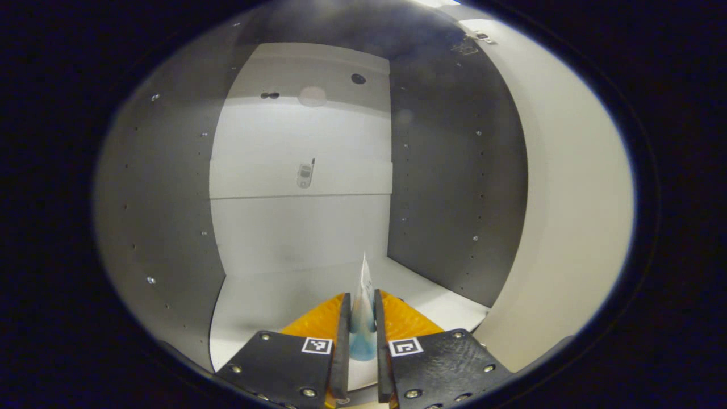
Depth of the point at (328, 240) from the viewer? Report lengths in centimeters.
Answer:
Approx. 35.6 centimeters
Check the photo: how much farther is the point at (383, 157) than the point at (455, 232)? Report lengths in centimeters.
Answer:
Approx. 13.2 centimeters
Tell me the distance from the viewpoint to the point at (476, 205). Report lengths in centimeters.
Answer:
Approx. 22.9 centimeters
Determine whether the point at (438, 303) is positioned at a distance of less than 40 centimeters from the camera. (yes/no)
Answer:
Yes
camera distance: the point at (282, 125) less than the point at (470, 226)? (yes/no)
Answer:
No
How far does the point at (282, 125) sit from the point at (383, 157)? Report lengths in centimeters.
Answer:
Approx. 23.2 centimeters
What is the direct line distance between the point at (476, 205) and the point at (455, 232)? Report lengths in centimeters.
Answer:
Approx. 6.3 centimeters
